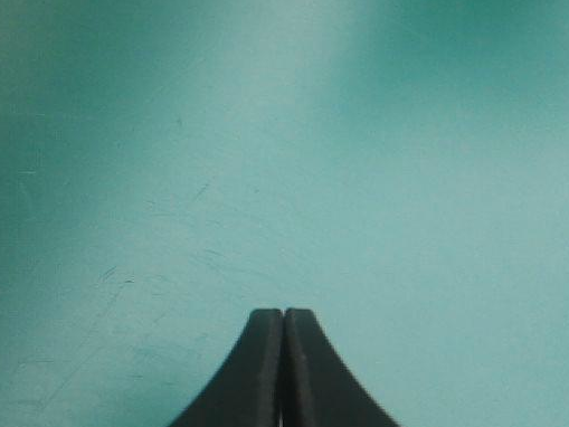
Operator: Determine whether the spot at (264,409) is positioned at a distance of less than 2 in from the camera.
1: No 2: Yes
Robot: 1: No
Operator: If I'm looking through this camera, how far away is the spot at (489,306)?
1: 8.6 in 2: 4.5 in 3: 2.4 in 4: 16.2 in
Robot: 4: 16.2 in
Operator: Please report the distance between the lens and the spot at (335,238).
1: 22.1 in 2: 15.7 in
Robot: 2: 15.7 in
